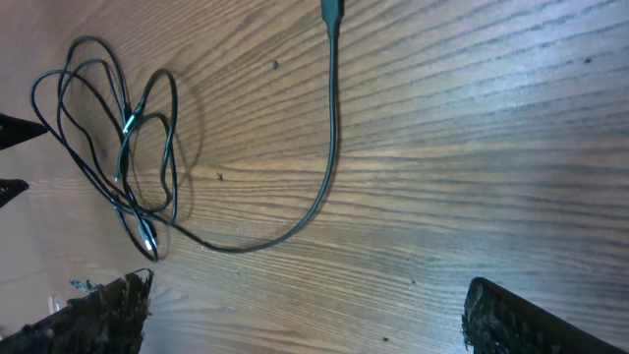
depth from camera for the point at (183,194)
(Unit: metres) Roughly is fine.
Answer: Its depth is about 0.36m.
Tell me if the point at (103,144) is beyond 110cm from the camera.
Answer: No.
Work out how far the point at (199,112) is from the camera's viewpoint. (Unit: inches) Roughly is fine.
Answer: It's 13in away.
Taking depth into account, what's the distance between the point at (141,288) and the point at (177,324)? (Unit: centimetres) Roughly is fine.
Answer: Approximately 42cm.
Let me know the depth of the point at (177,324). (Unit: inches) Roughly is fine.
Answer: Roughly 17in from the viewpoint.
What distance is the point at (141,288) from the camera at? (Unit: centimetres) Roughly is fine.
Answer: 9cm, roughly.
